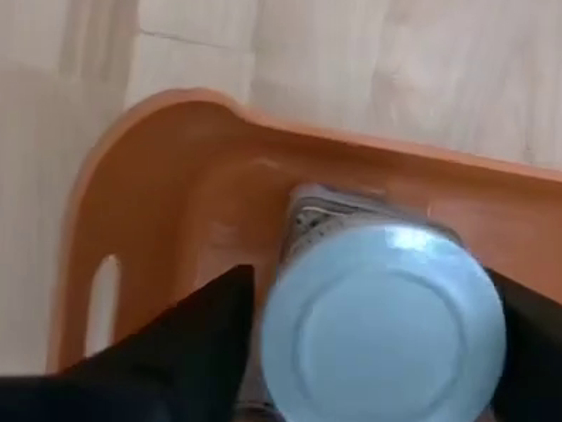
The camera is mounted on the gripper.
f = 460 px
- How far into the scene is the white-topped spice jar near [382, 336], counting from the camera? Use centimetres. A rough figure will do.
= 8
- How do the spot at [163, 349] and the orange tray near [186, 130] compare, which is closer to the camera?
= spot at [163, 349]
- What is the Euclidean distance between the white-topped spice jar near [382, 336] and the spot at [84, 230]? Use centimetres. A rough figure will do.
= 8
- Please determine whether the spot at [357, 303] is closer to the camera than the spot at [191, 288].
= Yes
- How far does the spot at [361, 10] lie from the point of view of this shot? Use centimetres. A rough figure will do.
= 17
